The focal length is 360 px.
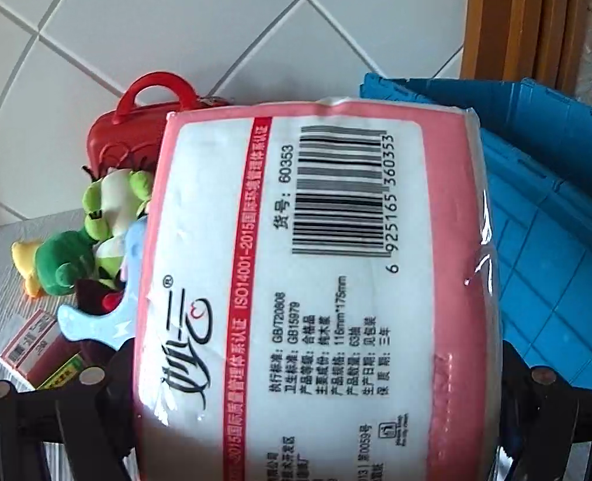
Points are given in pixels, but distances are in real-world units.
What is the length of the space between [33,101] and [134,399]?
0.826 metres

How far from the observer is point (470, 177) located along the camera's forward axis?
78mm

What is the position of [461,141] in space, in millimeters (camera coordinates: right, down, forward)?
(42, -24, 81)

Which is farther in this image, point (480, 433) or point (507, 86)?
point (507, 86)

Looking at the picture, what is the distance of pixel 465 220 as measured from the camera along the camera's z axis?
0.075 m

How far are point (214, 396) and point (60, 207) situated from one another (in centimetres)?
90.3

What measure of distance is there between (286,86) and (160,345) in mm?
802

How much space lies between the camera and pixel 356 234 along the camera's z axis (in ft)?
0.250

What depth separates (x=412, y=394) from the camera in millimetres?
67

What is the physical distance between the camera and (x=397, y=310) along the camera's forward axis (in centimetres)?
7.2

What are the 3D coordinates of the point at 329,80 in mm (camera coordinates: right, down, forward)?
(80, -383, 803)

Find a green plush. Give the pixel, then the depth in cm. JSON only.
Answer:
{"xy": [65, 260], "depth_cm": 50.4}

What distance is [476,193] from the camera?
7.7 cm

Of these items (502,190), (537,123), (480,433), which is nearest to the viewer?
(480,433)

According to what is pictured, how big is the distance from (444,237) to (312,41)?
799mm

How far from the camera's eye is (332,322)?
72mm

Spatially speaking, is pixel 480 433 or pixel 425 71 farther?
pixel 425 71

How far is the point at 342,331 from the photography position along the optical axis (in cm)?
7.2
